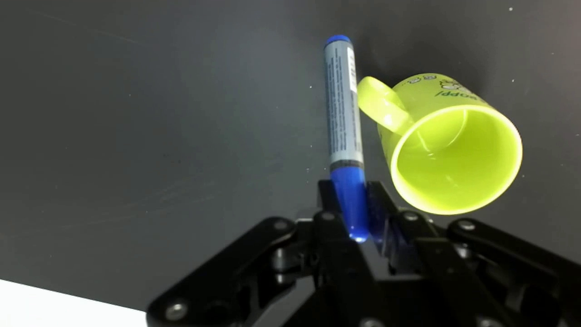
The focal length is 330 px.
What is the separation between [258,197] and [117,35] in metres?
0.212

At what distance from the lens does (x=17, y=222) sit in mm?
442

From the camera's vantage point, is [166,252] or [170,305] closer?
[170,305]

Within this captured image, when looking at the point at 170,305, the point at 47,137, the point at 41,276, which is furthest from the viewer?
the point at 41,276

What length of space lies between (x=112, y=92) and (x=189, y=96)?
0.081 m

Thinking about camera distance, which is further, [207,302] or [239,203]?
[239,203]

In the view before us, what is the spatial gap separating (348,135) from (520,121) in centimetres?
22.5

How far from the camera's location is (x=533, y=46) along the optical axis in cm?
27.9

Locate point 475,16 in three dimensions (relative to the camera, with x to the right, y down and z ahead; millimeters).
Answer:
(149, -121, 272)

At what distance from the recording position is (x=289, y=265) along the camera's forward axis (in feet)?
0.390

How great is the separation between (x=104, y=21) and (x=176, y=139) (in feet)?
0.412

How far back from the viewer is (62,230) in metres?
0.440

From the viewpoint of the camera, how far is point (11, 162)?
0.394 m

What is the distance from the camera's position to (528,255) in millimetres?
103

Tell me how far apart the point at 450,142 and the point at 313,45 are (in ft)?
0.505

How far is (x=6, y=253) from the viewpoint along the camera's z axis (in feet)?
1.552

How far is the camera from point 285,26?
0.290 meters

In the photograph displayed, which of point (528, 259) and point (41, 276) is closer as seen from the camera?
point (528, 259)

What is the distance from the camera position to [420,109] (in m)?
0.226

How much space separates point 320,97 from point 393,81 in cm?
6.8

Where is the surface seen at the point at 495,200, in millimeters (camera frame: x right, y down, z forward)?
(215, 38, 352)

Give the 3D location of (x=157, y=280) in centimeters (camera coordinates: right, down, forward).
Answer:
(-18.9, 16.3, 46.9)

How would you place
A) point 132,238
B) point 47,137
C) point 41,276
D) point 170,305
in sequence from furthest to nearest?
point 41,276 > point 132,238 > point 47,137 > point 170,305
